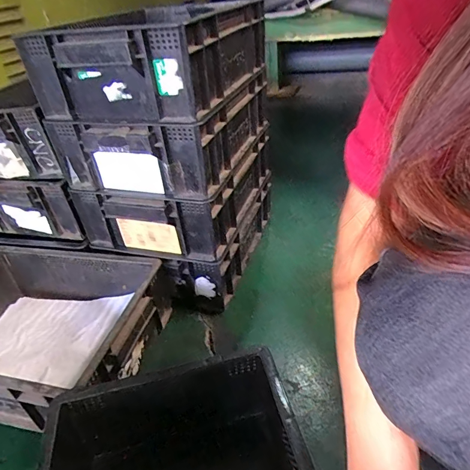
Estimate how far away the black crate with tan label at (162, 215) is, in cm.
69.9
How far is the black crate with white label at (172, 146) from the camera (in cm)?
64.2
